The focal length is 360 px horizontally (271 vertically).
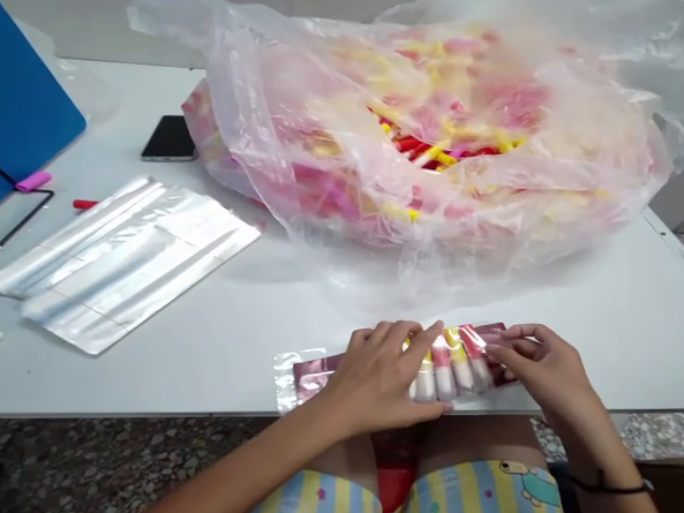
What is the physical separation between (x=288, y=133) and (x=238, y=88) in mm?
66

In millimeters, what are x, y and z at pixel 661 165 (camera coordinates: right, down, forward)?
(371, -140, 383)

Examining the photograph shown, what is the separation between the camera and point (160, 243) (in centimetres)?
43.3

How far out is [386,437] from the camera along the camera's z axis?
3.092 feet

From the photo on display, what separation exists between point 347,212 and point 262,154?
5.33 inches

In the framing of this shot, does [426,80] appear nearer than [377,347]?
No

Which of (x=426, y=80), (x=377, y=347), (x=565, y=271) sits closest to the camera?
(x=377, y=347)

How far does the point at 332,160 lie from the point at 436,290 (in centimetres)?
22.2

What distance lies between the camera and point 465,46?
0.56 meters

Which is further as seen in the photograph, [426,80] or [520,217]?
[426,80]

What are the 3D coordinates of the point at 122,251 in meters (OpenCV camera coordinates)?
(-0.240, -0.009, 0.423)

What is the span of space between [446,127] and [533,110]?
10.9 cm

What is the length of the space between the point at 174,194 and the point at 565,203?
490mm

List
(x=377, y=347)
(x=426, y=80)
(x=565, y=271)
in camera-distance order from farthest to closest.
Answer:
(x=426, y=80) → (x=565, y=271) → (x=377, y=347)

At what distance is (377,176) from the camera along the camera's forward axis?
37.7 centimetres

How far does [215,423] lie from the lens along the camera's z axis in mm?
930

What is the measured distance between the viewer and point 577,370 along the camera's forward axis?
0.29 metres

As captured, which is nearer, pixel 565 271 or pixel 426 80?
pixel 565 271

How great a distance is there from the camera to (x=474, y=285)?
15.65 inches

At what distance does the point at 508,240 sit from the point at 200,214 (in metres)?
0.37

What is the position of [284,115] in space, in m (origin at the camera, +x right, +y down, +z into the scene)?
(-0.058, -0.189, 0.362)

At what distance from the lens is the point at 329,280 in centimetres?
43.2

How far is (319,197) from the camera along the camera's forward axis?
39.1cm
